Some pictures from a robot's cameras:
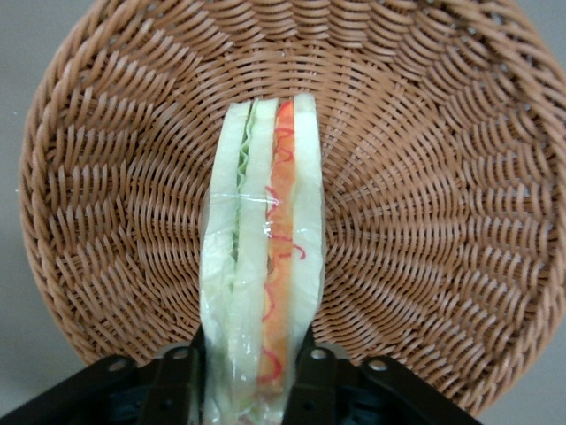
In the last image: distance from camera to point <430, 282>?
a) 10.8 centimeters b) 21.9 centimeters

b)

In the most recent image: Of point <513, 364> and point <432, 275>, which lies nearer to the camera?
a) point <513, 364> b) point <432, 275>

a)

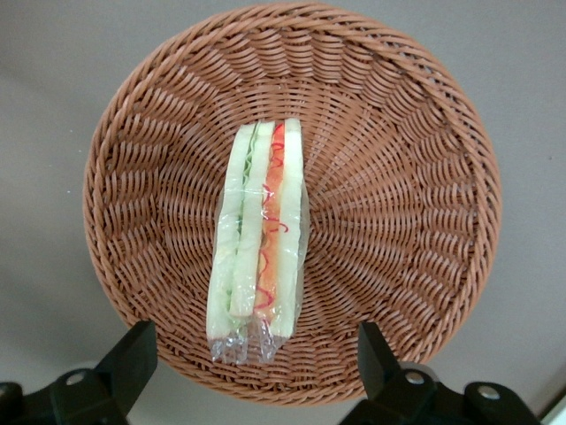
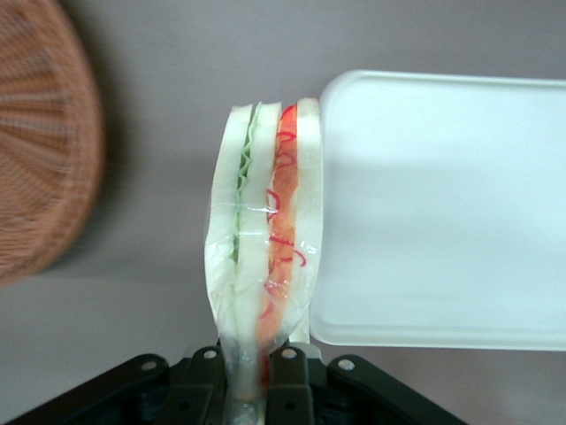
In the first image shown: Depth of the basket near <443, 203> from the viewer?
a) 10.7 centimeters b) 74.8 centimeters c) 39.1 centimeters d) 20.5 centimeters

d)

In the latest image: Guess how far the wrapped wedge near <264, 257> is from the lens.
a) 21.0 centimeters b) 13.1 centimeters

b)

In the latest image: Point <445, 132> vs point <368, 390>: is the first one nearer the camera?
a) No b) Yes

a)

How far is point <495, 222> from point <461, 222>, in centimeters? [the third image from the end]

2.0 centimeters

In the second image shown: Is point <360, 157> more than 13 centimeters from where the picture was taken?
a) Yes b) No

a)

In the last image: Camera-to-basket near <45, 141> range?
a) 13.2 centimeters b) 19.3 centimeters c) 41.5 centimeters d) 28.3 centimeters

d)

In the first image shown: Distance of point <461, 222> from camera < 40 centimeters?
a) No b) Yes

b)

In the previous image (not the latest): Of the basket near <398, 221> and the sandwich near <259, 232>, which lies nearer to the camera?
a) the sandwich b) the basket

a)

